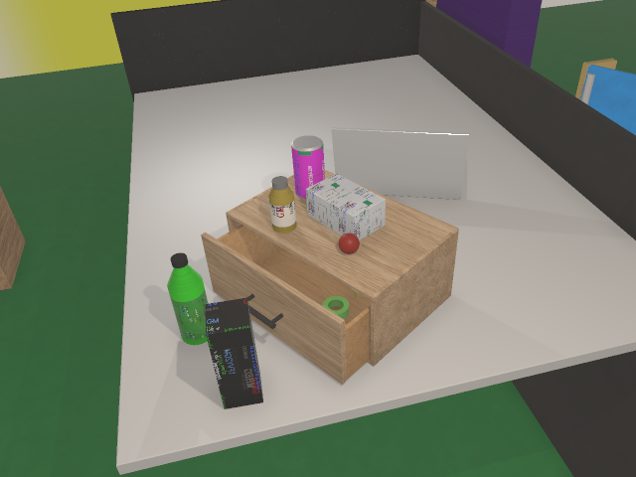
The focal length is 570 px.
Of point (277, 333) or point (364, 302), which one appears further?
point (364, 302)

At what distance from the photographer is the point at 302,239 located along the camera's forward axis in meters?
1.105

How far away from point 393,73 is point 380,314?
4.848ft

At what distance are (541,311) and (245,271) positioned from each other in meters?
0.604

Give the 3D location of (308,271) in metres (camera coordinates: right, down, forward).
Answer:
(-0.021, 0.075, 1.282)

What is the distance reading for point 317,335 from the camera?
100.6 cm

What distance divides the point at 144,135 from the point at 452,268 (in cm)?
120.8

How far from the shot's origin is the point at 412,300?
1.080 metres

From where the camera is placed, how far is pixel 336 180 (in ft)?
3.789

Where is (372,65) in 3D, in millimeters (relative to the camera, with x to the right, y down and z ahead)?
(221, -709, 2321)

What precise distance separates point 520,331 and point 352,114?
1070 millimetres

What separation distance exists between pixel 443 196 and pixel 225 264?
2.141ft

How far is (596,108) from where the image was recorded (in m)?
2.326

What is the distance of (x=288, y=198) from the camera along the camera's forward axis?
1085 millimetres

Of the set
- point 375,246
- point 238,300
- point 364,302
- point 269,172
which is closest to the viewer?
point 238,300

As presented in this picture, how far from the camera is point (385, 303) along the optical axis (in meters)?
1.000

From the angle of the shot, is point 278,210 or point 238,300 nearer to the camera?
point 238,300

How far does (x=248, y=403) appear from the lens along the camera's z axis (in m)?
1.010

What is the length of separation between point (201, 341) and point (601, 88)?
1957 millimetres

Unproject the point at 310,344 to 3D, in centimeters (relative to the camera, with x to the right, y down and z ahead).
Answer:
(-1.4, 19.4, 104.1)

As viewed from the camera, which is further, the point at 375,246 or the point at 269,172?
the point at 269,172

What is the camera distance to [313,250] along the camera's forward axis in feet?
3.530

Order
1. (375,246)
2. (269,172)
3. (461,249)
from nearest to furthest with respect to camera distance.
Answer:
(375,246) < (461,249) < (269,172)
